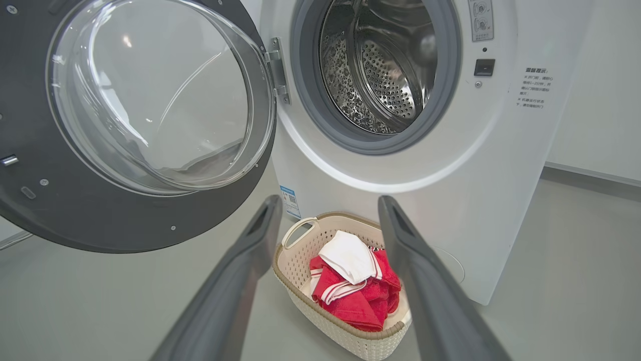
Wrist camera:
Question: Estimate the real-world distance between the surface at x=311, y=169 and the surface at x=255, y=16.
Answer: 33.8 cm

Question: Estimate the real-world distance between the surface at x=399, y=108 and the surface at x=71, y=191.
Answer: 81.6 cm

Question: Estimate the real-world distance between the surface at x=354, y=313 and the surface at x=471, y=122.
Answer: 37.9 cm

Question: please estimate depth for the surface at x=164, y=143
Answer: 34.3 cm

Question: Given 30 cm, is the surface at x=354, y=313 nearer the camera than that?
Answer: no

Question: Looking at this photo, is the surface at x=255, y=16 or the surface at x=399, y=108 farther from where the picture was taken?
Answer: the surface at x=399, y=108

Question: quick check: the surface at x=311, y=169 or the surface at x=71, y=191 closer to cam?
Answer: the surface at x=71, y=191

